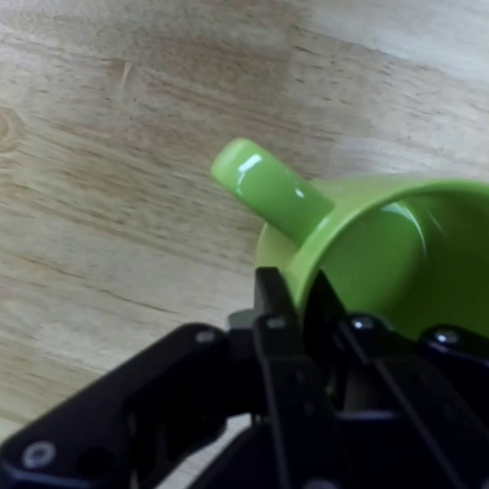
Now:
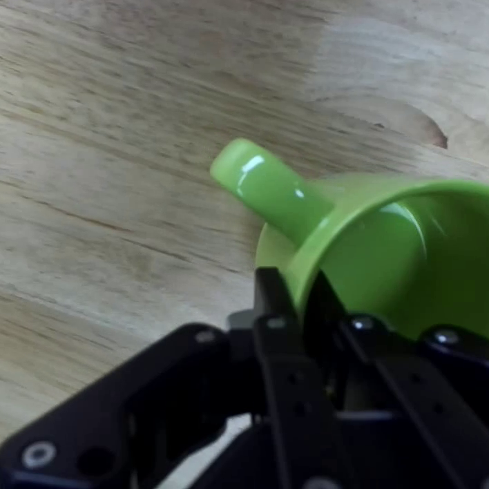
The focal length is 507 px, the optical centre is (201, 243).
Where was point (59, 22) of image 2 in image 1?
[117, 145]
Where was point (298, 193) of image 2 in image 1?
moved
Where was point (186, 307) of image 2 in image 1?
hidden
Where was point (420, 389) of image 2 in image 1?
on the gripper
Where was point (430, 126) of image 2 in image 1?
hidden
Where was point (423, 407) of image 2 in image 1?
on the gripper
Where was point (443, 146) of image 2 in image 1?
hidden
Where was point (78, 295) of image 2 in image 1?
hidden
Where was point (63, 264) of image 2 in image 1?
[120, 341]
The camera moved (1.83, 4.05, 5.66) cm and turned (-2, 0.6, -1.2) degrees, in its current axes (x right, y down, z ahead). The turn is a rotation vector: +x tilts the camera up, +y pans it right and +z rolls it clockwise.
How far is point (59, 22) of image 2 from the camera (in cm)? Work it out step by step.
Same point in image 1: (117, 145)
Lens distortion: small
Without the rotation = (117, 145) rotated by (2, -0.6, 1.2) degrees = (113, 125)
Disparity in y = 125 - 22 = 103 px
Pixels from centre = 125 - 243 = -118 px
Depth = (focal length · move down - pixels from centre · move ahead) / disparity = (507 · 4.05 - (-118) · 5.66) / 103 = (2053.35 - (-667.88)) / 103 = 2721.23 / 103 = 26.4 cm
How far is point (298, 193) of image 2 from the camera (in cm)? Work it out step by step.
Same point in image 1: it moved, so can't triangulate
Depth by eye ≈ 16.5 cm
